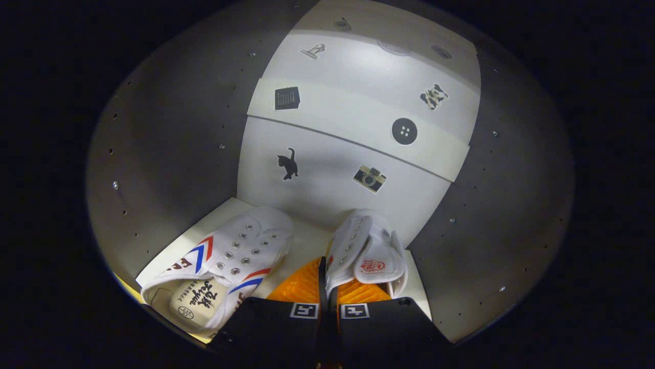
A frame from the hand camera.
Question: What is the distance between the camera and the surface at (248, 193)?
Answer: About 10.5 inches from the camera.

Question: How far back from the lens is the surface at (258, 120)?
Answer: I'd say 8.3 inches.

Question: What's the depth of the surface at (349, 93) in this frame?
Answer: 7.3 inches or so.

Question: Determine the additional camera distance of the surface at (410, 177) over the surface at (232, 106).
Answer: by 2.3 inches

